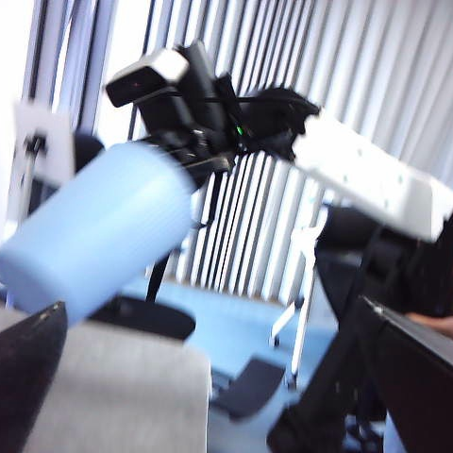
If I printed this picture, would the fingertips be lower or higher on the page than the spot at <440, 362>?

In the picture, the fingertips appear higher than the spot at <440, 362>.

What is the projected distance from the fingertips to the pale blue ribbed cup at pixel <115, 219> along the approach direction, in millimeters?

159 mm in the pointing direction.

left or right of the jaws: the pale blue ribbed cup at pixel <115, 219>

I'd say left.

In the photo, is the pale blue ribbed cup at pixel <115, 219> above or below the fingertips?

In the photo, the pale blue ribbed cup at pixel <115, 219> is above the fingertips.

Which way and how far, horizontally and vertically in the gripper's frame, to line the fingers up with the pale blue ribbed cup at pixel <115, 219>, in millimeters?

Go 65 mm left and 25 mm down.

